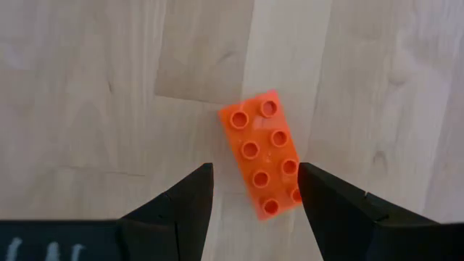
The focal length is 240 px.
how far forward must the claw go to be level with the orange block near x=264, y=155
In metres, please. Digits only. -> 0.016
